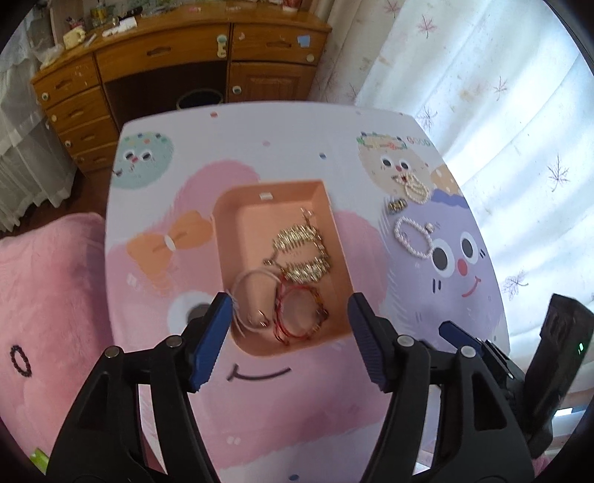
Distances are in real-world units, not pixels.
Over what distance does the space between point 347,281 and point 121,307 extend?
0.265 metres

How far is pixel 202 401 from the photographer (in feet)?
0.612

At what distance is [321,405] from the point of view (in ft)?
0.689

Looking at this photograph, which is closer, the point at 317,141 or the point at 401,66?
the point at 317,141

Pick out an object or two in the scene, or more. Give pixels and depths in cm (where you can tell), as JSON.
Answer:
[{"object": "pale cord bracelet", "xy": [253, 297]}, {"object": "peach tray", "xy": [330, 208]}, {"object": "red bracelet", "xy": [299, 316]}, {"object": "table", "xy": [260, 134], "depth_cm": 34.6}, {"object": "pearl bracelet", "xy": [412, 238]}]

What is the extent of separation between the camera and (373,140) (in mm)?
404

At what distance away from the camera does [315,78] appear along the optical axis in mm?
798

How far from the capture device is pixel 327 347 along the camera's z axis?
0.240 m

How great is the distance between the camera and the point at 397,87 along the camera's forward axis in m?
0.484

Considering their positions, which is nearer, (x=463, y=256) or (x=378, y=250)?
(x=378, y=250)

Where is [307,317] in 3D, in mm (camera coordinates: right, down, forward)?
(18, 96, 248)

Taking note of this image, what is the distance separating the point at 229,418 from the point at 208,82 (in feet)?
3.169

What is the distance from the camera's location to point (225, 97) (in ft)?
2.568

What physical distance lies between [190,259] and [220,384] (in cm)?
14.9

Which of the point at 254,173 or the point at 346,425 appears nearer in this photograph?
the point at 346,425

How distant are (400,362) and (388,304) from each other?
0.235m

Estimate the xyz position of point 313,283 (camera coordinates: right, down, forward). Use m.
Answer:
(0.026, 0.059, 0.263)

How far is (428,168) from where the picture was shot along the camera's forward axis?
1.362ft
